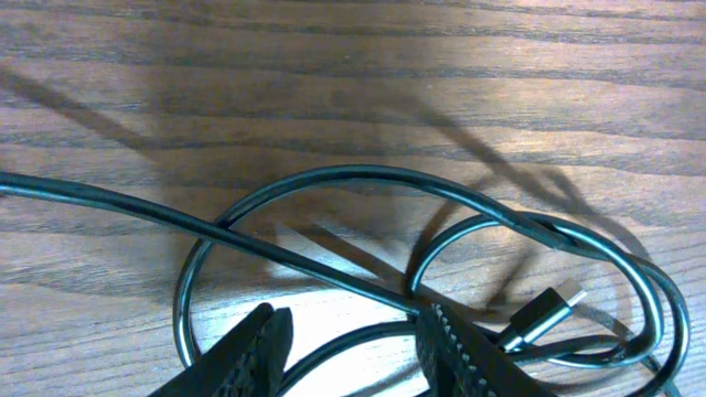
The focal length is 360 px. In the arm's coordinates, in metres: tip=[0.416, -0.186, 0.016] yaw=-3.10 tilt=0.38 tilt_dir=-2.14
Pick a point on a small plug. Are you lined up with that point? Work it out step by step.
Small plug: at (547, 309)
Going straight down, the gripper lands at: (337, 292)
Error right in the image ~ 0.069 m
Error up in the image ~ -0.006 m
Image right, in the arm's axes = (cos(yaw), sin(yaw)) = (cos(-3.10), sin(-3.10)) = (-0.999, -0.042)
Image up, in the arm's axes = (-sin(yaw), cos(yaw)) = (0.042, -0.999)
Move = error right * image right + error up * image up = 0.069 * (-0.999, -0.042) + (-0.006) * (0.042, -0.999) = (-0.069, 0.003) m
Goal = tip + move = (0.416, -0.186) + (-0.069, 0.003) = (0.347, -0.183) m
Length of the move = sqrt((-0.069)**2 + 0.003**2) = 0.069 m
Lined up (within 0.02 m)? 0.069 >= 0.02, so no
